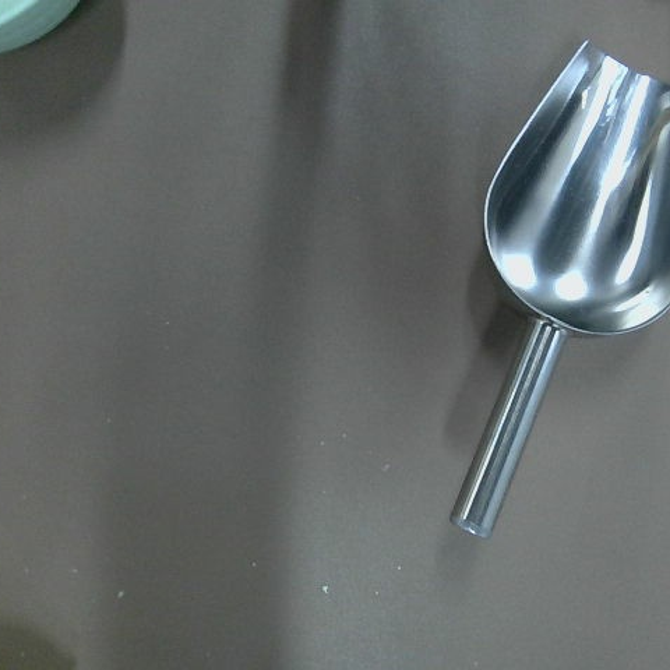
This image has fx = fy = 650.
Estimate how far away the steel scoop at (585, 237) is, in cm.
31.2
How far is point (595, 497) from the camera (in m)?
0.32
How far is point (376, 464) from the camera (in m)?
0.32
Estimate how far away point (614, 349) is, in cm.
32.3
